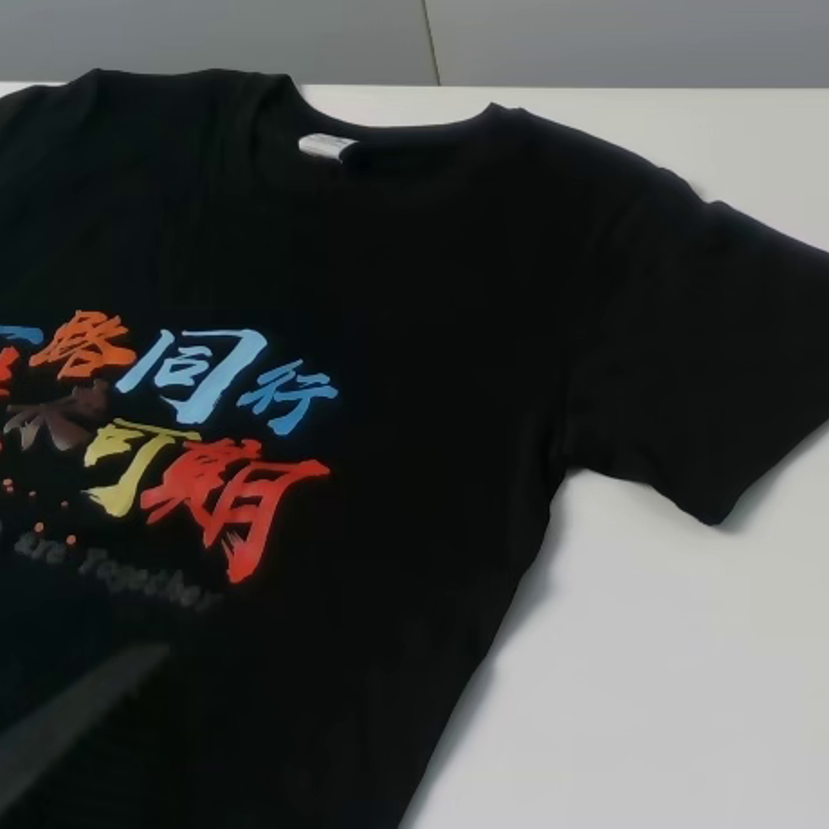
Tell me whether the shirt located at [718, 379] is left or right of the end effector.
right
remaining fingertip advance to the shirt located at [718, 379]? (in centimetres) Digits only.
34.9
